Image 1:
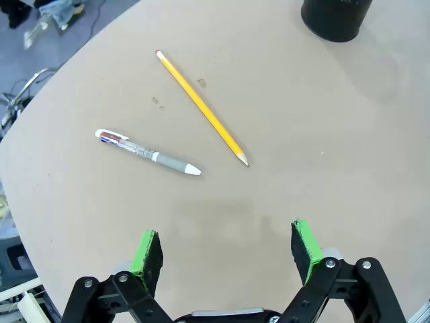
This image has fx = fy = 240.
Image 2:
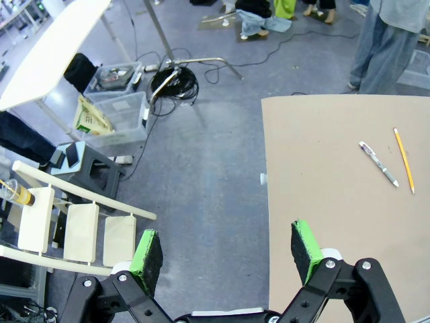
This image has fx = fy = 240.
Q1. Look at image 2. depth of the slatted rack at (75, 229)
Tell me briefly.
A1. Depth: 1130 millimetres.

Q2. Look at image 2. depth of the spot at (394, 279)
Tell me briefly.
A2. Estimated at 370 millimetres.

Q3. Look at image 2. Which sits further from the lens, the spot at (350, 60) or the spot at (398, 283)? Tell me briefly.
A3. the spot at (350, 60)

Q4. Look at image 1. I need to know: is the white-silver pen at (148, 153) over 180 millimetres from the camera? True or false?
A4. true

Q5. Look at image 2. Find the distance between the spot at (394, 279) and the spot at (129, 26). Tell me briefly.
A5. Close to 3398 millimetres.

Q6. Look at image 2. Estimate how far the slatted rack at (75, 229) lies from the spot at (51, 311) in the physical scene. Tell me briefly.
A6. About 929 millimetres.

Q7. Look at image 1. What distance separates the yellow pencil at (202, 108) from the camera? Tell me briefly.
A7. It's about 258 millimetres away.

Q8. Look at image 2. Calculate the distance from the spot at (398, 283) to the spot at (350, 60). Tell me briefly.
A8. 1933 millimetres or so.

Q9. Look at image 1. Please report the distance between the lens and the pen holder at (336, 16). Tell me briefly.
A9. Estimated at 203 millimetres.

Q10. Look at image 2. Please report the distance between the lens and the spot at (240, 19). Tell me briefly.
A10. It's about 2213 millimetres away.

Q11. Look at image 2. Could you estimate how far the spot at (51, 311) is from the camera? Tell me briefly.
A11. Looks like 1309 millimetres.

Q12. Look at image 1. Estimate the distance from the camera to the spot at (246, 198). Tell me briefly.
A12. The depth is 246 millimetres.

